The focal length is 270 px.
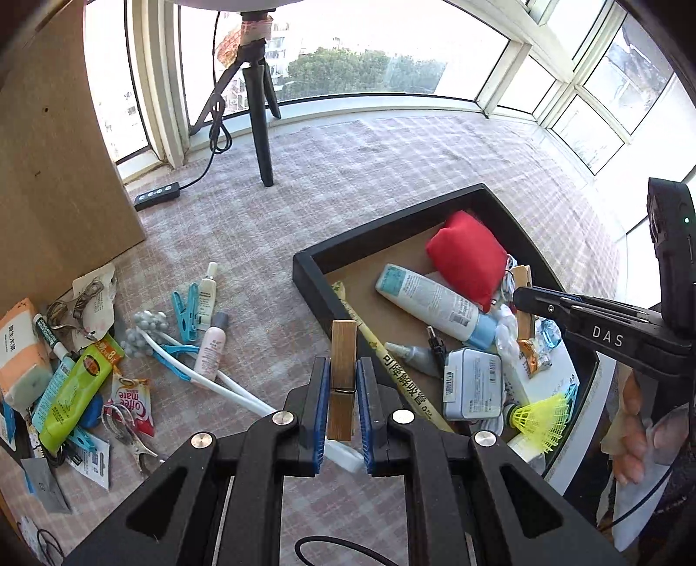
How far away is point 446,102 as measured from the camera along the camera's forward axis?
0.547 metres

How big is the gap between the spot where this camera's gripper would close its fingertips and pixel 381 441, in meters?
0.063

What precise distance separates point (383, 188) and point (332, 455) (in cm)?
32.6

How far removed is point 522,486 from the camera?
0.145 feet

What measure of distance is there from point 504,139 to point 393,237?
0.638 meters

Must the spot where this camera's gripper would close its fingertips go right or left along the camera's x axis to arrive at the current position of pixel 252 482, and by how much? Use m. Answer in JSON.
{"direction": "left", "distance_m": 0.021}

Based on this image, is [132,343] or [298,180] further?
[298,180]

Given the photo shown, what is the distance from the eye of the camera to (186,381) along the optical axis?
0.202m

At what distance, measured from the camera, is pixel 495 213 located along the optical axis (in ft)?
1.120

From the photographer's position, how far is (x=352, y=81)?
0.395 metres

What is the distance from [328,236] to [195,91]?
0.300m

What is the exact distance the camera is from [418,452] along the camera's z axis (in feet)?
0.197

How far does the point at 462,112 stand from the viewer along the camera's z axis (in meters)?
0.580

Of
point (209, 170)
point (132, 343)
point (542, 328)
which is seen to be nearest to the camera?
point (132, 343)

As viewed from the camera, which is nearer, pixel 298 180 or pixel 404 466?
pixel 404 466

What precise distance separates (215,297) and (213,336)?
4.8 cm

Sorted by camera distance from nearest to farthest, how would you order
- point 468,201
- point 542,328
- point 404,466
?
point 404,466
point 542,328
point 468,201

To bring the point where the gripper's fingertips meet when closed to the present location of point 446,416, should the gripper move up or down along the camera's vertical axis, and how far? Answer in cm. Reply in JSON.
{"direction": "down", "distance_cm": 7.2}

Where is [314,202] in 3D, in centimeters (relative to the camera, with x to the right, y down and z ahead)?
(-3.6, -11.3, 31.3)

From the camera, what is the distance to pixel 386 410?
0.276ft

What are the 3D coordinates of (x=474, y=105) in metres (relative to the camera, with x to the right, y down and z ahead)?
(0.412, -0.598, 0.612)

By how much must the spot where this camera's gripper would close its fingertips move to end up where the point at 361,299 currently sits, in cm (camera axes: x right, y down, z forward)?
(1.8, -3.0, 13.9)

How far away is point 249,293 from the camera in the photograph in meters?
0.249

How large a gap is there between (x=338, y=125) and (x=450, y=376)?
0.427 metres

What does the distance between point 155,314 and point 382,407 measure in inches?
8.55

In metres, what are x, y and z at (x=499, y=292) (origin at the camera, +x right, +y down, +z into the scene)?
(0.199, -0.003, 0.302)

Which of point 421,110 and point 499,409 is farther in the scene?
point 421,110
